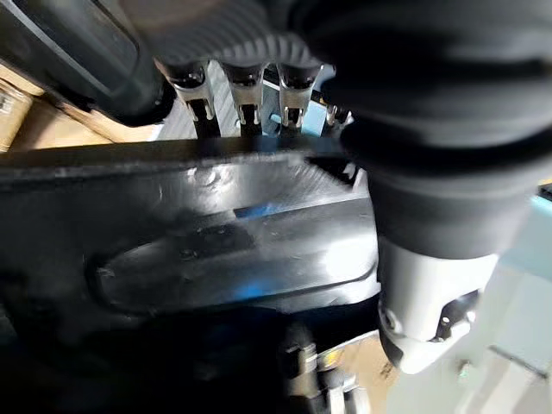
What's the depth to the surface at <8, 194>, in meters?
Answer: The surface at <8, 194> sits about 0.125m away.
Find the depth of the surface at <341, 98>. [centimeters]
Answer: About 6.4cm from the camera.
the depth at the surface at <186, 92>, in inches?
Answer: Close to 4.7in.
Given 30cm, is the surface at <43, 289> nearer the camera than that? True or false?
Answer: True.
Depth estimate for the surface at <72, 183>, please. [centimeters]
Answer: I'd say 12.6cm.
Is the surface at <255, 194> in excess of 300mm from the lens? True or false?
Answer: False.
